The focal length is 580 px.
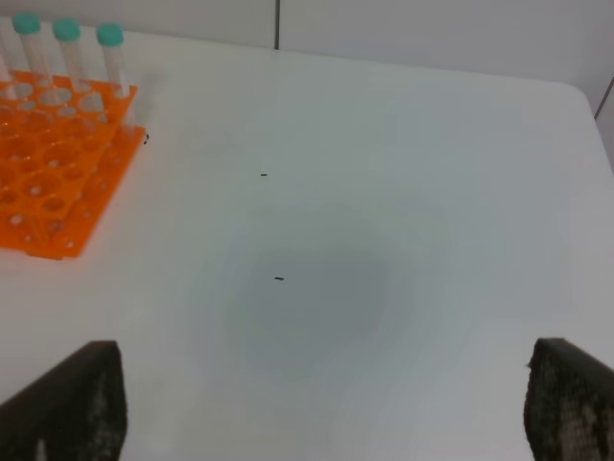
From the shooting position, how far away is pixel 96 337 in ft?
1.412

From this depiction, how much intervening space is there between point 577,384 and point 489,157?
0.529 m

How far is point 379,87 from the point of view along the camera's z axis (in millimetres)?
678

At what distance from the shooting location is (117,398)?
0.125 m

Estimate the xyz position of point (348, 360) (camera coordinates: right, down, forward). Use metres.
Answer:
(0.029, 0.095, 0.433)

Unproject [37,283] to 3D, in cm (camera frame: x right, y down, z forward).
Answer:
(-21.1, 4.1, 45.9)

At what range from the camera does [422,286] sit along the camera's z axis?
1.591ft

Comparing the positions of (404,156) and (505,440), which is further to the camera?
(404,156)

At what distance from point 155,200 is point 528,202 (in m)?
0.350

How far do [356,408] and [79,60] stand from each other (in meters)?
0.369

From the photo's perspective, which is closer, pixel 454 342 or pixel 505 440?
pixel 505 440

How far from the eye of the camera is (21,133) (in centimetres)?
49.0

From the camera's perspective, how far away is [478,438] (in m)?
0.401

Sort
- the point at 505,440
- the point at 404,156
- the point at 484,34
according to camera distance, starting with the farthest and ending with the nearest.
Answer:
the point at 484,34 → the point at 404,156 → the point at 505,440

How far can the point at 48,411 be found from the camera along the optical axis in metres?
0.095

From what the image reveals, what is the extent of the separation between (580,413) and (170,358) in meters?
0.354

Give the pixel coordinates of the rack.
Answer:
[47, 173]

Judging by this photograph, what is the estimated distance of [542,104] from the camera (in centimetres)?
67.9
